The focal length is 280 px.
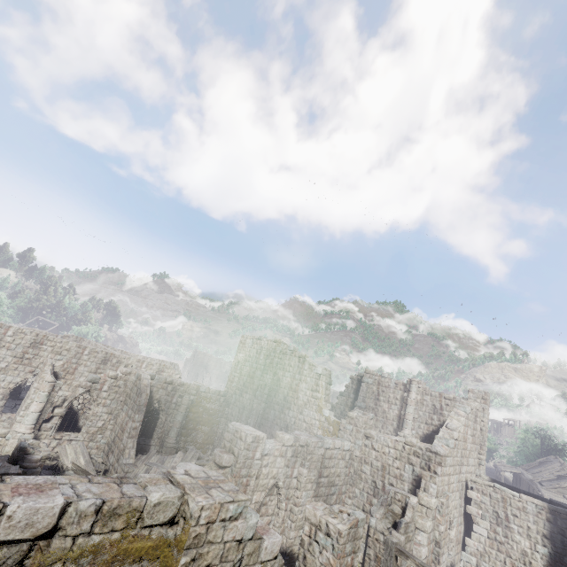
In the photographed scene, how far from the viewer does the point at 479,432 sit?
2178 centimetres

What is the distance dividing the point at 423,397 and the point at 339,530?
69.1 ft

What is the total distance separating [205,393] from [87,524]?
23936 mm

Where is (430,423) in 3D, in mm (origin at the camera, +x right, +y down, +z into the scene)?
(12655, 12120, 24469)

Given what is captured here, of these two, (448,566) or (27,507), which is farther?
(448,566)

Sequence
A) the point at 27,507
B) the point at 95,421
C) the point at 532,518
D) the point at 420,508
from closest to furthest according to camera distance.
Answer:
the point at 27,507
the point at 420,508
the point at 532,518
the point at 95,421

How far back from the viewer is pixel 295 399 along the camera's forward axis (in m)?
23.4

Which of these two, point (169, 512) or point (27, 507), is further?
point (169, 512)

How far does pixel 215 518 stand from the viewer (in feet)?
16.8

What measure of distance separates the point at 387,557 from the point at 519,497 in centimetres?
1468

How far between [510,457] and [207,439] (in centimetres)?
5377

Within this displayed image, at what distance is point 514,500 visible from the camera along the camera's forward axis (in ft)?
55.3

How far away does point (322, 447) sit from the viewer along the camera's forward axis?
50.5ft

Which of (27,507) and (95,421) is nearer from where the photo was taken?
(27,507)

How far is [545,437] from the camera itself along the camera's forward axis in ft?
161

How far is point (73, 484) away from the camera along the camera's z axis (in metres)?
4.37

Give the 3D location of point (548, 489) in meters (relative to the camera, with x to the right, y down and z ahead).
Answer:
(31.00, 24.07, 33.12)

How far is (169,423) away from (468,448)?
22.8 meters

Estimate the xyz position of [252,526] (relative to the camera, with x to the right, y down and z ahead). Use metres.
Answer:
(-0.67, 5.21, 6.08)

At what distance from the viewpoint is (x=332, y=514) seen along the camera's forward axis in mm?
8969

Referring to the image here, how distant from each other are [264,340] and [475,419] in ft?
60.3

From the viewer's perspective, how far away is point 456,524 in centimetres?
1712

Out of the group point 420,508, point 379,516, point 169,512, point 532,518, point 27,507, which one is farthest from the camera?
point 532,518
